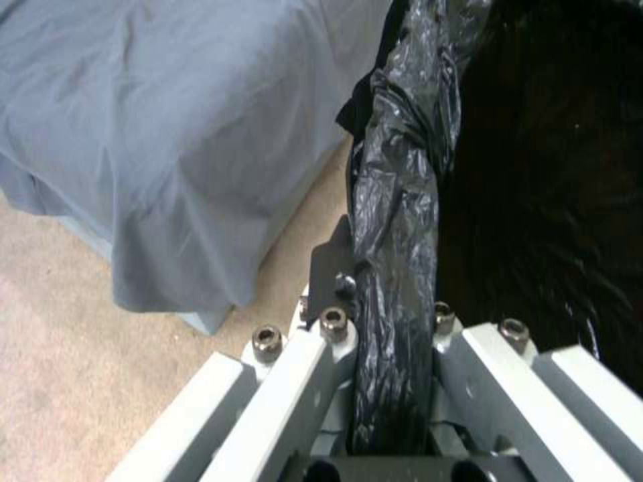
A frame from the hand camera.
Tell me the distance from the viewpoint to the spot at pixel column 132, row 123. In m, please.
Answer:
0.332
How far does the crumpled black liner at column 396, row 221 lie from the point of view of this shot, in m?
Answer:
0.101
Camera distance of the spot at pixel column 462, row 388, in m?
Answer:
0.090
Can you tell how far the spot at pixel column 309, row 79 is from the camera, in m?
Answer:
0.476
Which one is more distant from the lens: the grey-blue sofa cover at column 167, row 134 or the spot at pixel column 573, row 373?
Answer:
grey-blue sofa cover at column 167, row 134
